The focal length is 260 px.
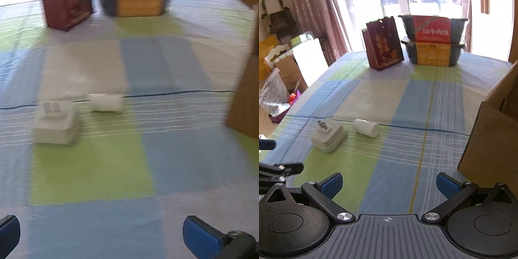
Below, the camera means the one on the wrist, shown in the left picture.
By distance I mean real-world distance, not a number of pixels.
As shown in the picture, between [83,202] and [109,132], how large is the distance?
0.350 ft

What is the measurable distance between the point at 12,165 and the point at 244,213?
296mm

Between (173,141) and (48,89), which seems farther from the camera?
(48,89)

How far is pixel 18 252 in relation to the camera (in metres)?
0.241

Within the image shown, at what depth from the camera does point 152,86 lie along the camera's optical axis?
1.397ft

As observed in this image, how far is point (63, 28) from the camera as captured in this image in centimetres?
52.9

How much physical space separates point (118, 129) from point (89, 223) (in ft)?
0.457

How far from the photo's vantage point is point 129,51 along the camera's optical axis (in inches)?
19.34

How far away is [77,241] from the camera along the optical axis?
25.7 cm

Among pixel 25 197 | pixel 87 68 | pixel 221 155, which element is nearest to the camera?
pixel 25 197

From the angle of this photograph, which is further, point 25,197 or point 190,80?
point 190,80

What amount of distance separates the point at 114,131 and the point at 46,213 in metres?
0.143

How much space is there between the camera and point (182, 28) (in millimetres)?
565

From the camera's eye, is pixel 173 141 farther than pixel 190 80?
No

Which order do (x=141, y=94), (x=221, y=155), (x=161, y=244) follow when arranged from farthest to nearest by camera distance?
1. (x=141, y=94)
2. (x=221, y=155)
3. (x=161, y=244)

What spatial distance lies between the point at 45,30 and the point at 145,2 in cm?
23.2

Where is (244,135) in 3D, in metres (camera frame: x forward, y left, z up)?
(0.366, -0.172, -0.006)

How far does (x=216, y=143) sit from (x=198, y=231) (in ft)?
0.830

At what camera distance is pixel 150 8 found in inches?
22.42

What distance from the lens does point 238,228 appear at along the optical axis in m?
0.273

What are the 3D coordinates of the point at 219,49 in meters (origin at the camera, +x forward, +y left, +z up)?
(0.517, -0.191, 0.170)

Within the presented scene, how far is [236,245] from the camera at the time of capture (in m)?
0.085

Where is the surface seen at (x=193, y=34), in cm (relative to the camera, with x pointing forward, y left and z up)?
(55.0, -14.4, 21.2)
